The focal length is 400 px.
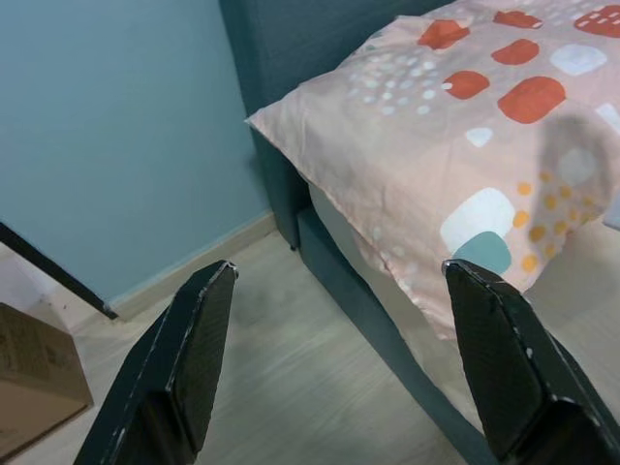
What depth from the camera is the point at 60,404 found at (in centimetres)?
72.4

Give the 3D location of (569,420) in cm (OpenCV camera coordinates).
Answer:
(4.2, 3.1, 6.6)

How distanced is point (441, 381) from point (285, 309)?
0.422 m

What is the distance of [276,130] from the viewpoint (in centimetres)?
50.6

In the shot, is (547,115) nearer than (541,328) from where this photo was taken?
No

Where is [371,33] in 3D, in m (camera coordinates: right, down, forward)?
(0.083, -0.294, 0.592)

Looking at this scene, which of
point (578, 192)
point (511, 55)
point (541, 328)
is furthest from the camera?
point (511, 55)

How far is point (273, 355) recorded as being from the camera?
82.6 centimetres

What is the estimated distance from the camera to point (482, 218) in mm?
357

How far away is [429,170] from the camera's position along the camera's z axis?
383 millimetres

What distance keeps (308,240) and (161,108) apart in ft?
1.190

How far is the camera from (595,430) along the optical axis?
0.062 meters

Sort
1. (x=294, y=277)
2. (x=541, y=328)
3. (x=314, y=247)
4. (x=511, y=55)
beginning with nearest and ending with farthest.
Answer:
(x=541, y=328) → (x=511, y=55) → (x=314, y=247) → (x=294, y=277)

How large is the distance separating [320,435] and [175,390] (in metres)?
0.763

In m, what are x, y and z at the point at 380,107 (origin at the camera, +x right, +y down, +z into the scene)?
(0.071, -0.137, 0.440)

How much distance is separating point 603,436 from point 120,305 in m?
0.916

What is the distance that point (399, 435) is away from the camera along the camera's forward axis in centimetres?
74.1

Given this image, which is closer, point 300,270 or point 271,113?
point 271,113

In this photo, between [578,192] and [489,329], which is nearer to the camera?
[489,329]

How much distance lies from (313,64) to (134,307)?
0.637 meters

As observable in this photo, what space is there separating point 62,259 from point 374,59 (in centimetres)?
60.8

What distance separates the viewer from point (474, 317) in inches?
3.70

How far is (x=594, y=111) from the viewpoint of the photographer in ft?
1.299
